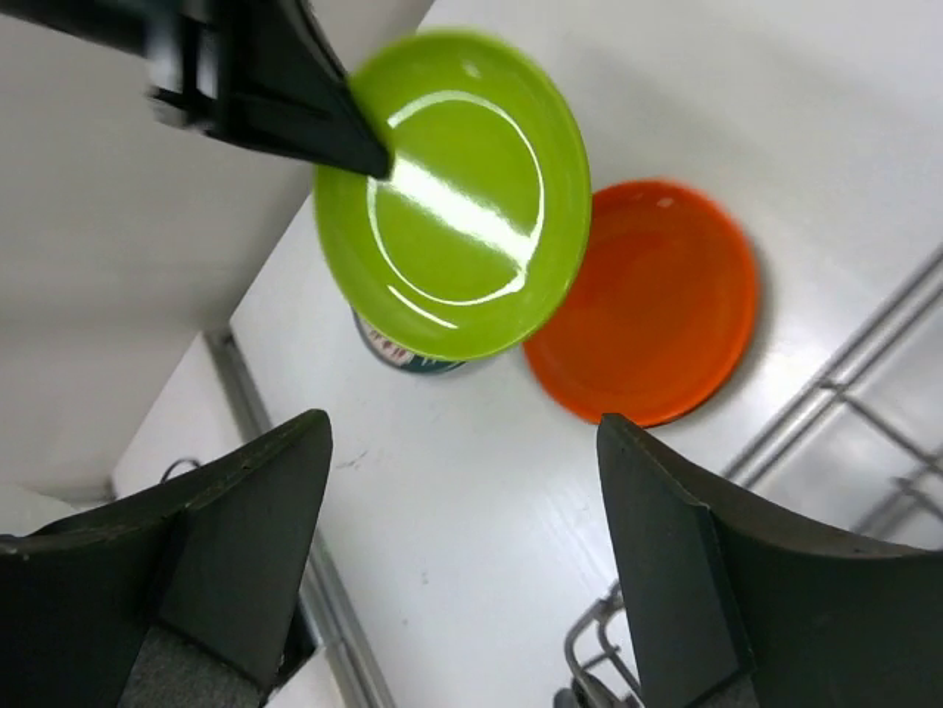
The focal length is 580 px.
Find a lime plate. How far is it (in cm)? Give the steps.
Location: (453, 251)
Opposite edges: (401, 344), (510, 48)
Apparent span = √((510 - 401)² + (344 - 48)²) = 315 px
True span ≈ 14.7 cm
Depth = focal length × true span / apparent span = 580 × 14.7 / 315 = 27.1 cm
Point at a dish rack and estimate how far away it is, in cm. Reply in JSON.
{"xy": [849, 456], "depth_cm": 28.7}
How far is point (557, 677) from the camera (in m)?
0.363
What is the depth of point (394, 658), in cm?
44.5
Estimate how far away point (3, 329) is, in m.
0.565
